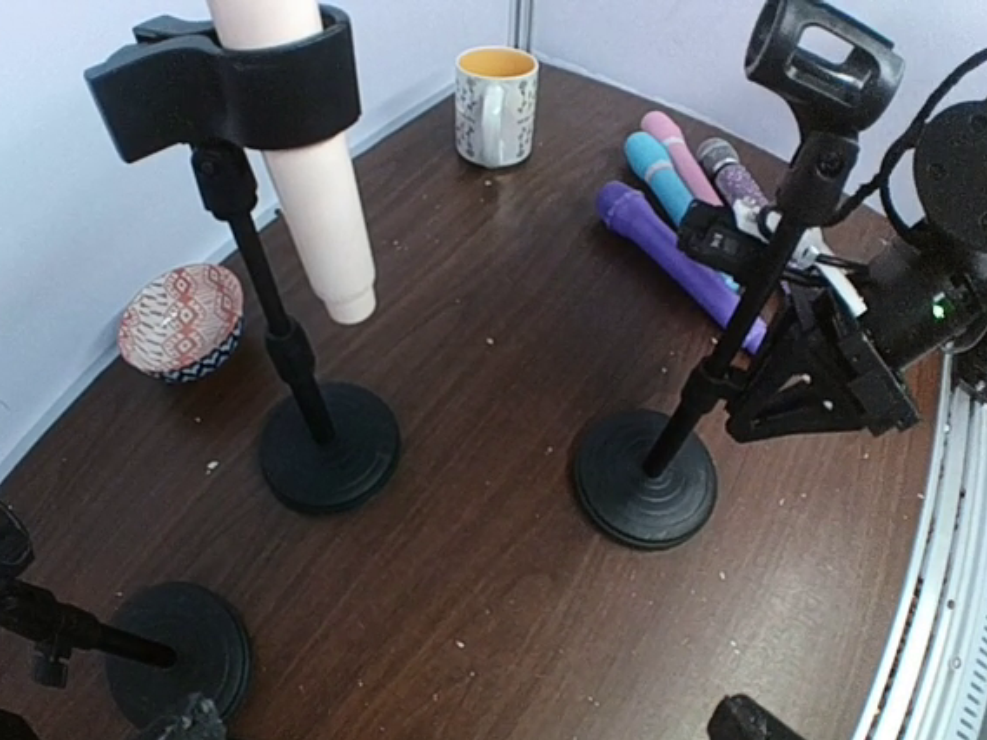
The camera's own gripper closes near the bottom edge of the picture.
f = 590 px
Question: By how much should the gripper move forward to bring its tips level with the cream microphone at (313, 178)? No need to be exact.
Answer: approximately 6 in

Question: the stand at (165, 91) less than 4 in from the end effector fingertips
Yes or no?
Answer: no

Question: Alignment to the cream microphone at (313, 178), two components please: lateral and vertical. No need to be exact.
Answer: left: 2 in, up: 4 in

